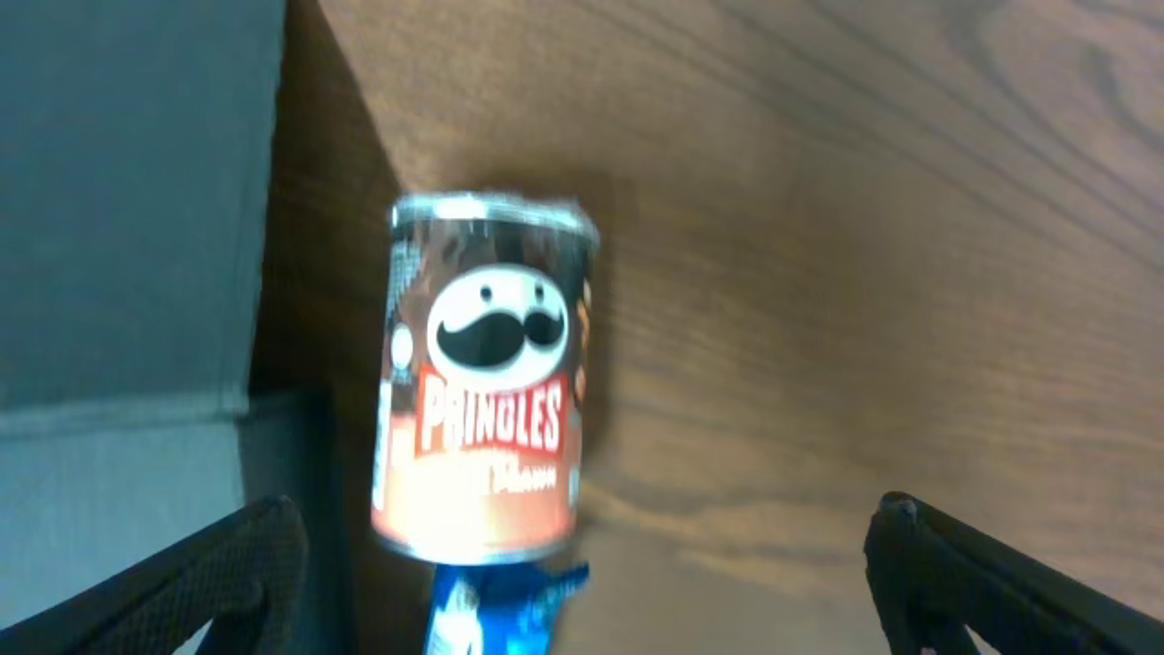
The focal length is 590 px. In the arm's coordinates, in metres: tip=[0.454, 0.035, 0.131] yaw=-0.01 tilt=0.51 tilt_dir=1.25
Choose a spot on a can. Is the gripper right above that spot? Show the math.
Can: pixel (484, 372)
Going straight down, the gripper lands at: (532, 461)
Error right in the image ≈ -0.014 m
Error up in the image ≈ 0.025 m
Image right, in the arm's axes = (cos(yaw), sin(yaw)) = (cos(-0.01), sin(-0.01)) = (1.000, -0.010)
Image up, in the arm's axes = (-sin(yaw), cos(yaw)) = (0.010, 1.000)
Move = error right × image right + error up × image up = -0.014 × (1.000, -0.010) + 0.025 × (0.010, 1.000) = (-0.014, 0.025) m
Goal = tip + move = (0.454, 0.035) + (-0.014, 0.025) = (0.440, 0.060) m
Length of the move = √((-0.014)² + 0.025²) = 0.029 m
Lined up (within 0.02 m)? 0.029 ≥ 0.02, so no
